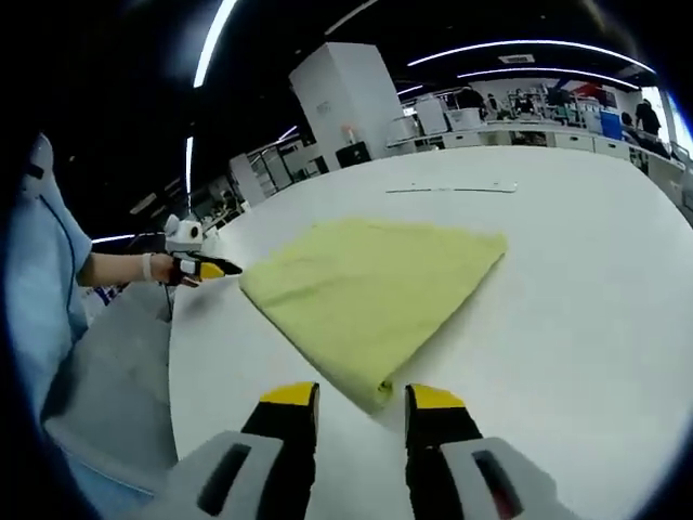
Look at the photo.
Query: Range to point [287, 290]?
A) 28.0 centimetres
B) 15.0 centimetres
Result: A) 28.0 centimetres
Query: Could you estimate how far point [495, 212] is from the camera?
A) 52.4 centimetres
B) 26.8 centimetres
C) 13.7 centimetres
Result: B) 26.8 centimetres
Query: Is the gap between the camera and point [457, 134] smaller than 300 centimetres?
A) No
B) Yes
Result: B) Yes
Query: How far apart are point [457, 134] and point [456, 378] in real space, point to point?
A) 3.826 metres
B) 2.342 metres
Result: B) 2.342 metres
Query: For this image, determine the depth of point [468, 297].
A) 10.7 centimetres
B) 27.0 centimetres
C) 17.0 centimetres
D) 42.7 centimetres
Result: C) 17.0 centimetres
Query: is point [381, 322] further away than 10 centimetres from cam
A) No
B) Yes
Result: B) Yes
